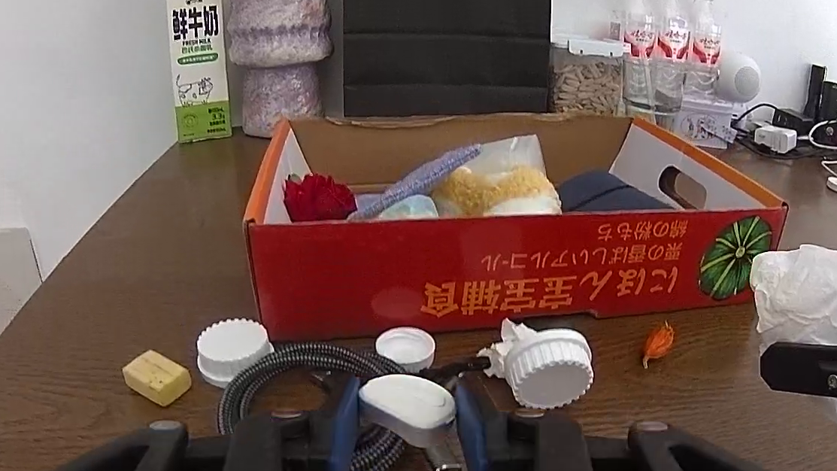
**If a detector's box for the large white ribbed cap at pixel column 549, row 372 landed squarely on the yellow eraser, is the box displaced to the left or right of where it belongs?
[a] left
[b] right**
[a] left

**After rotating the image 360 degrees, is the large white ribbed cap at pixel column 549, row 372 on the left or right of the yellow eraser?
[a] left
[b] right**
[b] right

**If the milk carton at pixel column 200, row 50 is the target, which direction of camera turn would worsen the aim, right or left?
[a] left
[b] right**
[b] right

